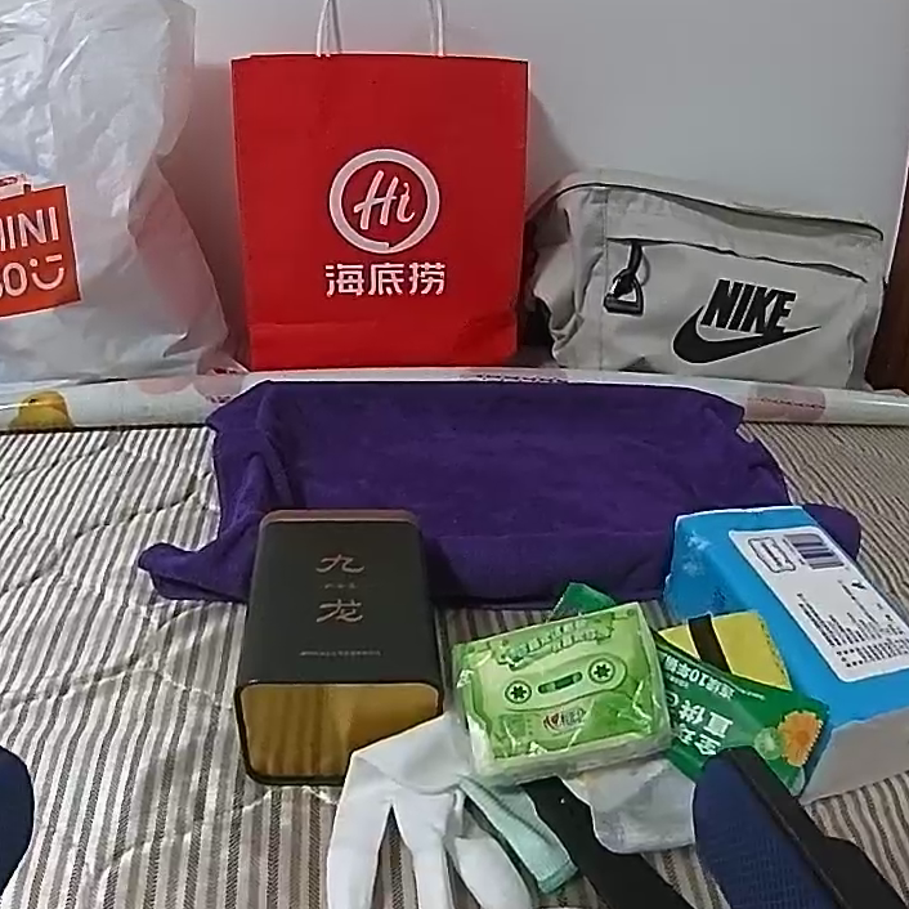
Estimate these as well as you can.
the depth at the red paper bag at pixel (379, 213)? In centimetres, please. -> Estimated at 57.9 centimetres.
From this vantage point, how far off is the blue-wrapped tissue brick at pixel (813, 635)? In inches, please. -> Approximately 12.2 inches.
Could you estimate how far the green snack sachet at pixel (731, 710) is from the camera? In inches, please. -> Roughly 10.6 inches from the viewpoint.
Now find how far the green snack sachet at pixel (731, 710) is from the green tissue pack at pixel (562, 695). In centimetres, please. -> About 6.8 centimetres, straight-line.
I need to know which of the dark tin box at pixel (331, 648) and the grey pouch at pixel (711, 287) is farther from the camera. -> The grey pouch sits farther back.
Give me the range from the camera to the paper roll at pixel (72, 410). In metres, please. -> It's roughly 0.569 metres from the lens.
